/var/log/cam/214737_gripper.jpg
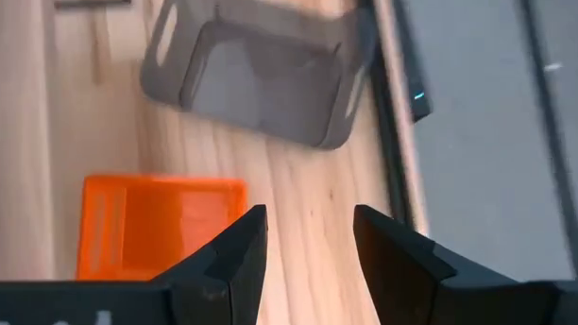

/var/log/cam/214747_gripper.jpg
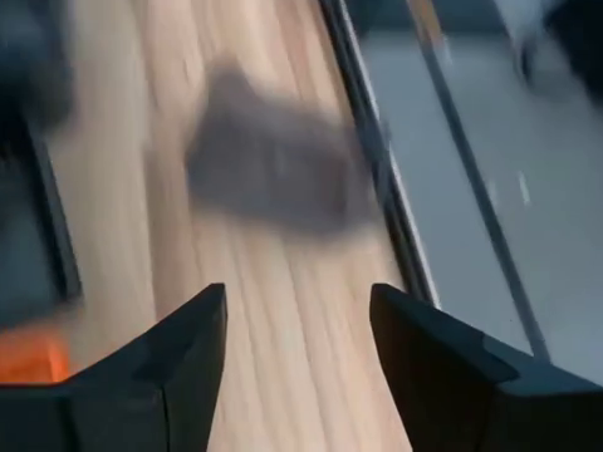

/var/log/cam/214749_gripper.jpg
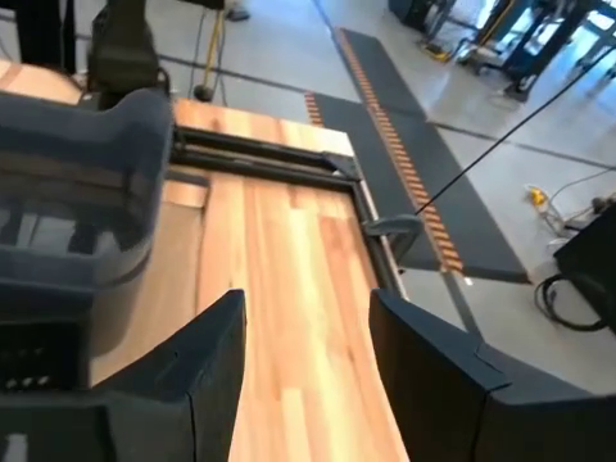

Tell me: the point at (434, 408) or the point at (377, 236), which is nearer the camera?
the point at (434, 408)
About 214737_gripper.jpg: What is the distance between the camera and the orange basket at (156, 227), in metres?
around 0.35 m
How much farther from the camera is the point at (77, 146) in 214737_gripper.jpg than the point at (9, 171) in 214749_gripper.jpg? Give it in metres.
0.06 m
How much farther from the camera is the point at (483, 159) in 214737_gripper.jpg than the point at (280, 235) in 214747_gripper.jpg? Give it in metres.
0.82 m
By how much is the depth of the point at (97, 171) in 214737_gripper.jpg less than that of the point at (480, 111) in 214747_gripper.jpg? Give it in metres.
1.55 m
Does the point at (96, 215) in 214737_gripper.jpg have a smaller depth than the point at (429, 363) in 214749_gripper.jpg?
no
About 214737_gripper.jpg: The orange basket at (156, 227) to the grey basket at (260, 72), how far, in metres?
around 0.22 m
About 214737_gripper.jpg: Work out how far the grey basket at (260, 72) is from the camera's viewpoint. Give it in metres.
around 0.37 m
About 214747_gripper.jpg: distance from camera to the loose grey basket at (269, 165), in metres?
around 0.47 m
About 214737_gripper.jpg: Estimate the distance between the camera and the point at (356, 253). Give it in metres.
around 0.36 m
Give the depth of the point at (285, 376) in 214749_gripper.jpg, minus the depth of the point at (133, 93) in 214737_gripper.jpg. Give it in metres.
0.08 m
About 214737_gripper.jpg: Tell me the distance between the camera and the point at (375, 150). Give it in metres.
around 0.37 m
